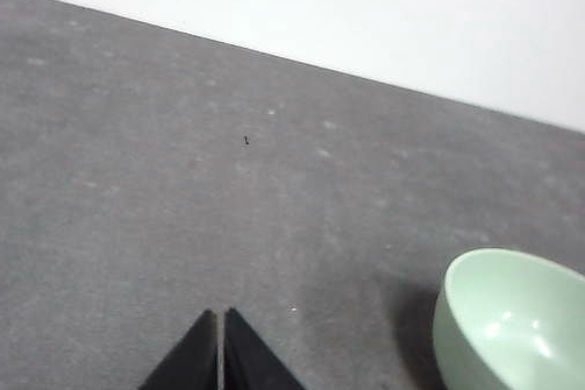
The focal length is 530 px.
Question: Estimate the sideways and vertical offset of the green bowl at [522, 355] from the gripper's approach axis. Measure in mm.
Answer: right 174 millimeters and down 122 millimeters

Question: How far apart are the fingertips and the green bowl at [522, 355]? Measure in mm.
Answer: approximately 261 millimeters

